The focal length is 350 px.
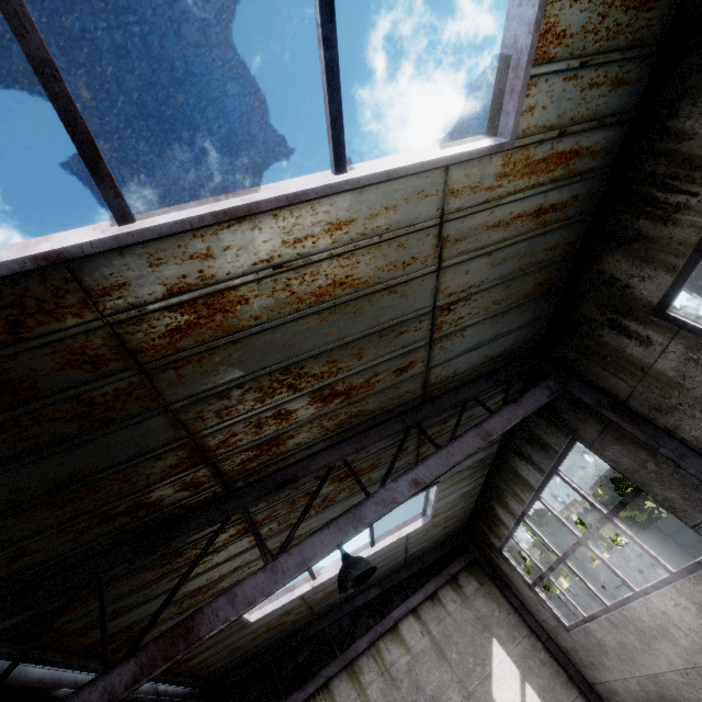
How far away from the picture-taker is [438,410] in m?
4.80

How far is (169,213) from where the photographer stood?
2.22 metres

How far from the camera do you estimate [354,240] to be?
9.29ft

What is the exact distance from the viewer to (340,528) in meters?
3.79

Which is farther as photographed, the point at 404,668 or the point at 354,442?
the point at 404,668

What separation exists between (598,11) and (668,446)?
444cm

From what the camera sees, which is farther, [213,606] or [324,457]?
[324,457]

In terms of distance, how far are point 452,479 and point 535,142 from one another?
6.36 m

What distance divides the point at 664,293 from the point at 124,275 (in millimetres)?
5035

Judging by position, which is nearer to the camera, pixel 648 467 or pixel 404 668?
pixel 648 467

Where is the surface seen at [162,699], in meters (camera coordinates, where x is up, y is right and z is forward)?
(-6.92, -3.74, 6.98)

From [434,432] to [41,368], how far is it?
4918 mm

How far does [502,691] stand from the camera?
838cm

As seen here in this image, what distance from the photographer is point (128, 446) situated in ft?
10.1

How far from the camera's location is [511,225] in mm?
3527

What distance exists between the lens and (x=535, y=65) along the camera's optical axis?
2.60 m

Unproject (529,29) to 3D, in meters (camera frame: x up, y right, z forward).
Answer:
(2.21, 1.22, 2.41)

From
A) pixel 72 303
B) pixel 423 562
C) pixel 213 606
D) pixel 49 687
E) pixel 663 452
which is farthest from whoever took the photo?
pixel 423 562

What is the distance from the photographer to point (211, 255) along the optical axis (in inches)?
94.3

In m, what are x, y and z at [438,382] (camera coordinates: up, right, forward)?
(-0.42, 1.18, 4.75)

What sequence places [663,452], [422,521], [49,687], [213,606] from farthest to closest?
[422,521]
[49,687]
[663,452]
[213,606]

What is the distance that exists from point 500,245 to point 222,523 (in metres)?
4.27

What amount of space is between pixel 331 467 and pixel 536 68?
14.0 feet
